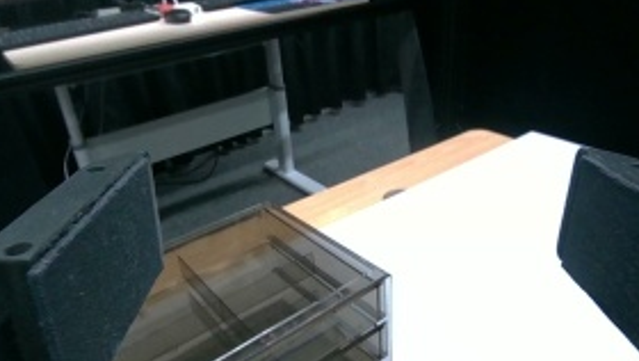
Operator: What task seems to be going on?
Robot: Unclear; the open gripper holds nothing
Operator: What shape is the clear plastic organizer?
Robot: It is rectangular and box-shaped.
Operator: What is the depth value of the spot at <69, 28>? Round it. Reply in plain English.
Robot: That's 1.4 metres.
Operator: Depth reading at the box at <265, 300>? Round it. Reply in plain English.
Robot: I'd estimate 0.4 metres.
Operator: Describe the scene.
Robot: A clear, smoky-tinted plastic organizer with dividers sits on a wooden table beside a white surface, between two dark gripper fingers. Behind it is another desk with metal legs and a few items on top. The background is dark, with black curtains and a grey floor.
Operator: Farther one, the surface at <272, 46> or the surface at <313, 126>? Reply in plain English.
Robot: The surface at <313, 126> is farther.
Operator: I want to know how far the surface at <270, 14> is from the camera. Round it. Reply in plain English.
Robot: The camera is 1.4 metres from the surface at <270, 14>.
